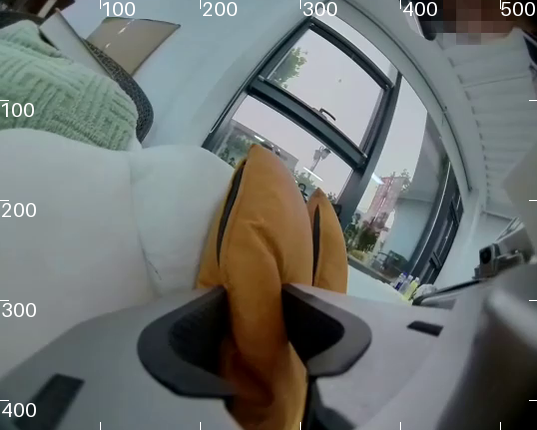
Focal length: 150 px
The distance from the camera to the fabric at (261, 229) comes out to 9cm.
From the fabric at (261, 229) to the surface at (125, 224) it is 12cm.
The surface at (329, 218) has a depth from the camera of 30cm.
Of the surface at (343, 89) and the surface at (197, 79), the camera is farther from the surface at (343, 89).
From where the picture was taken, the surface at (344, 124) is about 88cm away.
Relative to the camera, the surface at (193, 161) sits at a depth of 20cm.
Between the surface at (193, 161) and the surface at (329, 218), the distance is 27cm.
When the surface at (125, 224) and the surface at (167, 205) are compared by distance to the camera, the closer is the surface at (125, 224).
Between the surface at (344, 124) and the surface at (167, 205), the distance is 113cm.
